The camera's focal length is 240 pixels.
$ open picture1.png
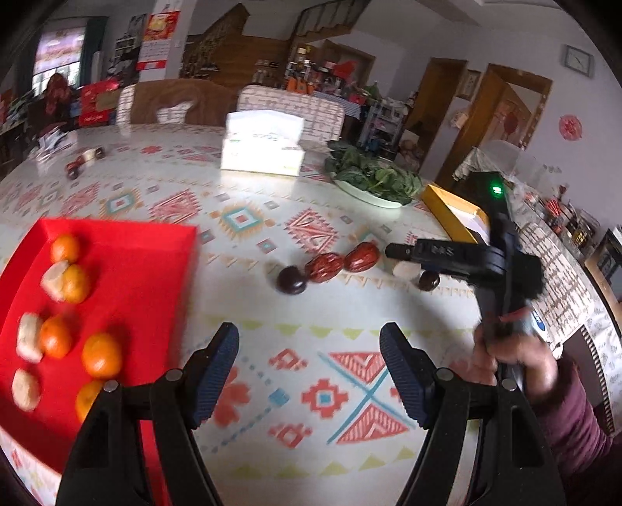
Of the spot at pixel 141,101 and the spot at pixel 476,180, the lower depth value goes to the spot at pixel 476,180.
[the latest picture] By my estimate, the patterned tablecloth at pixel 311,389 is 165 mm from the camera.
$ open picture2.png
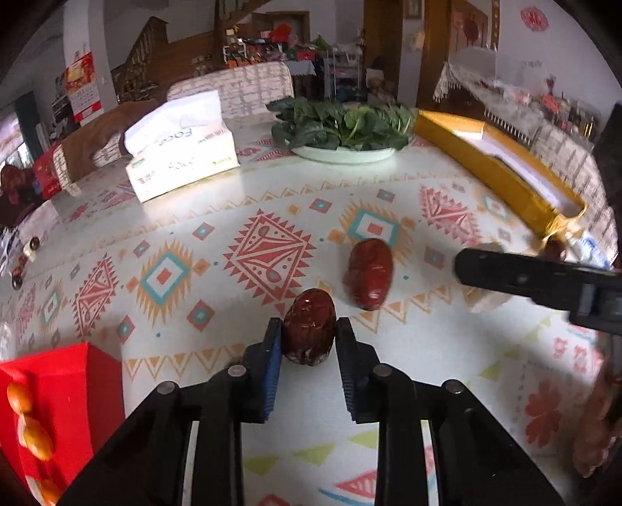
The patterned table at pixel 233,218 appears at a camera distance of 214 mm.
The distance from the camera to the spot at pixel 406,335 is 138 mm.
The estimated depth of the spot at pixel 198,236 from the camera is 200 mm.
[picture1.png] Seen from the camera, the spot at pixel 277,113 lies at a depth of 356 mm.
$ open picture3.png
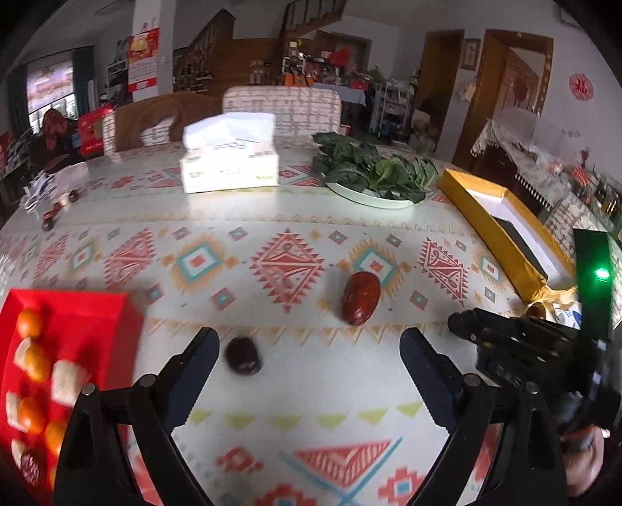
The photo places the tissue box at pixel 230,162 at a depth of 290 mm.
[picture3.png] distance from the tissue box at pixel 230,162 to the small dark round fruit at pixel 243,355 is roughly 253 mm
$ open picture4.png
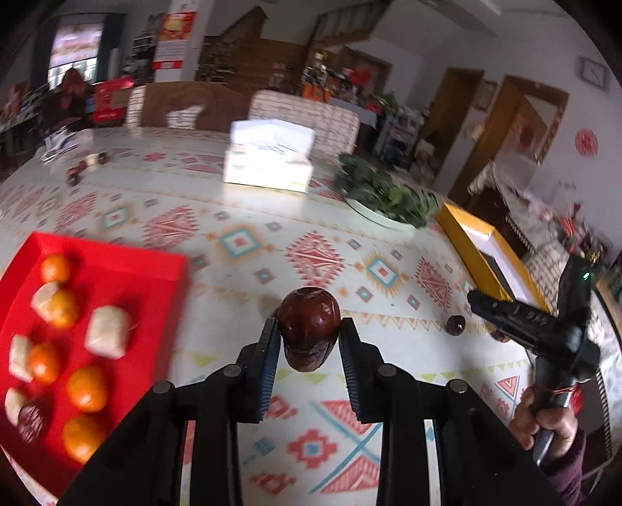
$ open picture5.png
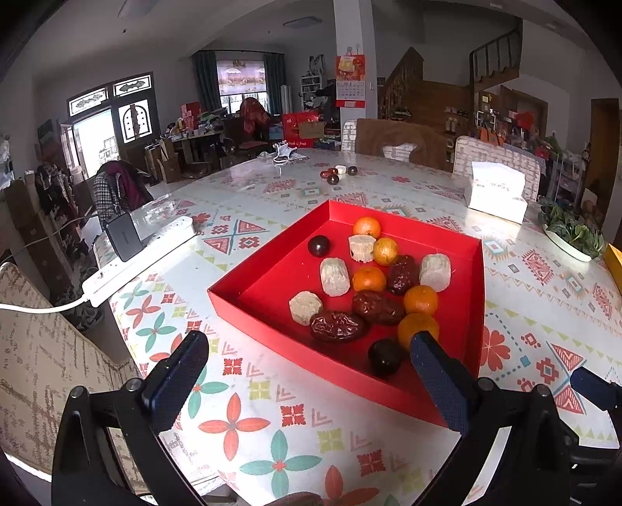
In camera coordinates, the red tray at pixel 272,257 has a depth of 277 mm.
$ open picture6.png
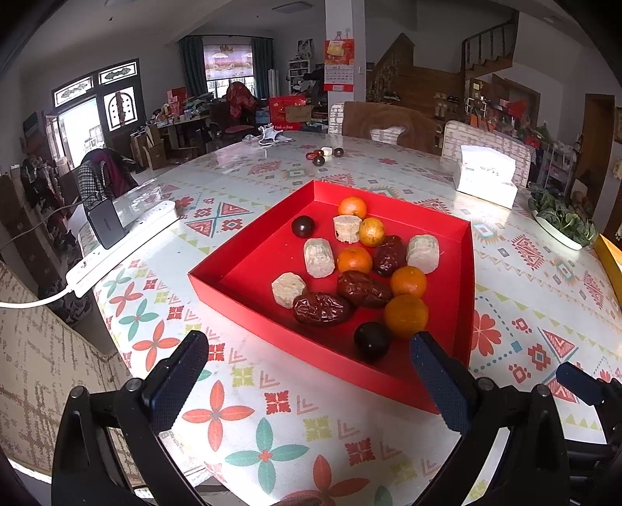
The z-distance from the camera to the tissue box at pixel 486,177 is 358 mm.
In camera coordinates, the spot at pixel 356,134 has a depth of 898 mm.
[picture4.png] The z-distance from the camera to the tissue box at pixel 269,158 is 342 mm.
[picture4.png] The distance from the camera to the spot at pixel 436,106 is 2751 mm.
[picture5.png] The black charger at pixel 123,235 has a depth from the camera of 256 mm.
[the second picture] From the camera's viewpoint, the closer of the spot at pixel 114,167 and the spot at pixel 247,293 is the spot at pixel 247,293.
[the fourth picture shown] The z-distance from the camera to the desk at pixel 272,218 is 320 mm.
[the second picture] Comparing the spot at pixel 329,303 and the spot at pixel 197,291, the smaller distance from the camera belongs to the spot at pixel 329,303.
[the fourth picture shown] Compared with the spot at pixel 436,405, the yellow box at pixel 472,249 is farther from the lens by 315 mm.
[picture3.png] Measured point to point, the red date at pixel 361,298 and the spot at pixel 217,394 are 129 mm apart.
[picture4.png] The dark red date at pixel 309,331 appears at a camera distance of 103 mm.
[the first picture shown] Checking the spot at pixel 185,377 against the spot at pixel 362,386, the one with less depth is the spot at pixel 185,377.
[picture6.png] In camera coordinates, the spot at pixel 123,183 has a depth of 837 mm.
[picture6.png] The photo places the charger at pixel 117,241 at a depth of 260 mm.
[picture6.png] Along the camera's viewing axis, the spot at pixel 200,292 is 200 mm out.
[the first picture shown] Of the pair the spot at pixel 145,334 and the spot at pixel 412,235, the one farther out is the spot at pixel 412,235.
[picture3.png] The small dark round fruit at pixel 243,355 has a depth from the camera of 142 mm.
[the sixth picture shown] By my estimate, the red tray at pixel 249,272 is 241 mm from the camera.
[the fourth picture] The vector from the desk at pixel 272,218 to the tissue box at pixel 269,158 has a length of 104 mm.
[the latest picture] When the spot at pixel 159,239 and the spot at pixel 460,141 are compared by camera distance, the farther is the spot at pixel 460,141.
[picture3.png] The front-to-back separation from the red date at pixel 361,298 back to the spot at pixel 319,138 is 189 mm.
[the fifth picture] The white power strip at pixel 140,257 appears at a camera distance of 285 mm.
